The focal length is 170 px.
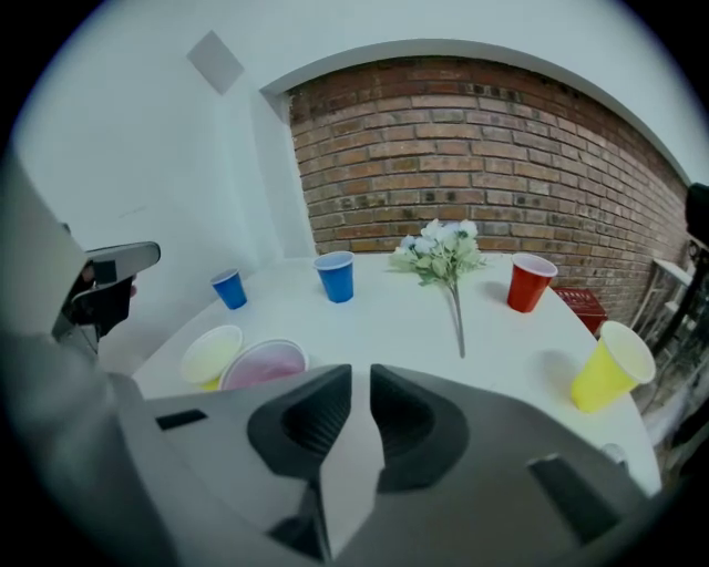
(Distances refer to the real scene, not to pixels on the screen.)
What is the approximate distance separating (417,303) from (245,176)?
0.677 meters

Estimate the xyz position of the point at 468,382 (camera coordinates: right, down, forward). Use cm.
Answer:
(11.0, 10.6, 14.3)

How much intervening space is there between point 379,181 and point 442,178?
0.759 ft

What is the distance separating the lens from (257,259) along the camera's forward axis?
622mm

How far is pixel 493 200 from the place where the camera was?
495 mm

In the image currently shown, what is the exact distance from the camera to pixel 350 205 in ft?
2.084

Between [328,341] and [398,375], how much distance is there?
15.4cm

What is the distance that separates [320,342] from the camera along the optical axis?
223 mm

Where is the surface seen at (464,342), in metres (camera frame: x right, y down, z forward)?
(0.130, 0.078, 0.188)

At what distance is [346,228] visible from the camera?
68.8 centimetres

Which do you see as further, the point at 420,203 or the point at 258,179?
the point at 420,203

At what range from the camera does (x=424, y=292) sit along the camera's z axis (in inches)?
11.60

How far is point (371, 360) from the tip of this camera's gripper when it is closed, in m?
0.094

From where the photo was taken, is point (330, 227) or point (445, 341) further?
point (330, 227)

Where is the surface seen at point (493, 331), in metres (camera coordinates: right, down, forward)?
(0.181, 0.069, 0.192)

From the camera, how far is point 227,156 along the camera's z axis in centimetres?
42.5

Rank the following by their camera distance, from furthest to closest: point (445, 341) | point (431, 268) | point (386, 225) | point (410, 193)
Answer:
point (386, 225) → point (410, 193) → point (431, 268) → point (445, 341)

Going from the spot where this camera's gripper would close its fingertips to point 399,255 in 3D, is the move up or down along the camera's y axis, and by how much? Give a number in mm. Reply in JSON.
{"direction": "up", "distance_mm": 112}

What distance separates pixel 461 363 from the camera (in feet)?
0.539

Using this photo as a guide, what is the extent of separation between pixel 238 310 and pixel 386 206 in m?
0.586

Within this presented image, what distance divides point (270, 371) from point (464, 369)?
0.200 m

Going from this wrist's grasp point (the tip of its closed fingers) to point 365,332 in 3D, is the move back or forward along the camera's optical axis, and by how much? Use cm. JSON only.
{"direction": "forward", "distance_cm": 12.4}

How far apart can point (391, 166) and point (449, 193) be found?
23.2 centimetres

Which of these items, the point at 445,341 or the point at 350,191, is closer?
the point at 445,341

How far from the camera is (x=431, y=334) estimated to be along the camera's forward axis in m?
0.210

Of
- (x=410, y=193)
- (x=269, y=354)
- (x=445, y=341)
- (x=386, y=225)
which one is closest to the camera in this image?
(x=269, y=354)

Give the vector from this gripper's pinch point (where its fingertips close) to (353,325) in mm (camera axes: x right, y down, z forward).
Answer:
(-7, 12, 141)
